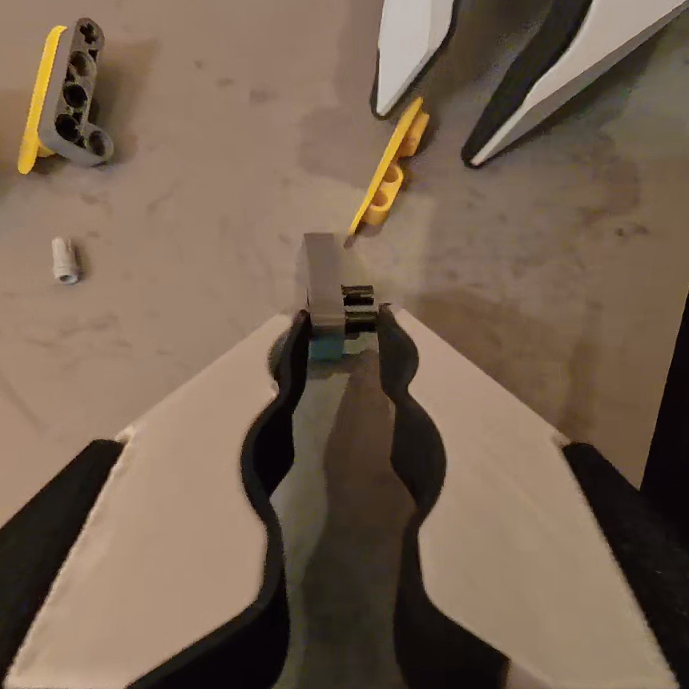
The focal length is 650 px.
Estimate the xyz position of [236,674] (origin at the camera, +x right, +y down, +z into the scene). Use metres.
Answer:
(-0.011, 0.036, 0.067)

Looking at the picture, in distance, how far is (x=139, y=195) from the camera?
167mm

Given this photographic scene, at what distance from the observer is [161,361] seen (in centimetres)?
15.3

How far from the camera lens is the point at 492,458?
9.2cm

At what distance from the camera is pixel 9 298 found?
15.3 centimetres

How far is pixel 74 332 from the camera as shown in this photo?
0.500 ft

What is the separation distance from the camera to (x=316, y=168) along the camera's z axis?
0.18m

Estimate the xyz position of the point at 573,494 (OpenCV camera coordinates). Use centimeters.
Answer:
(3.1, 2.0, 8.5)

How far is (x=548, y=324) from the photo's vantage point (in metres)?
0.17

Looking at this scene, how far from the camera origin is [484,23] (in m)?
0.20

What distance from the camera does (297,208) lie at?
0.17m
